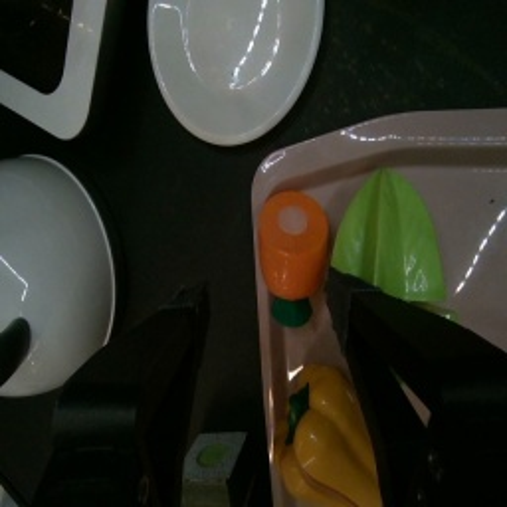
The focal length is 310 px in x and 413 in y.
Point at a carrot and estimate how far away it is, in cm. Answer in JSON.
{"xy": [296, 246], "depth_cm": 15.0}
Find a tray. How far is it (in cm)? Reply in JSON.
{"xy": [454, 151], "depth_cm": 14.4}
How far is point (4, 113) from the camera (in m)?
0.230
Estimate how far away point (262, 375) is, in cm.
19.1
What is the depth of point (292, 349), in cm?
18.3
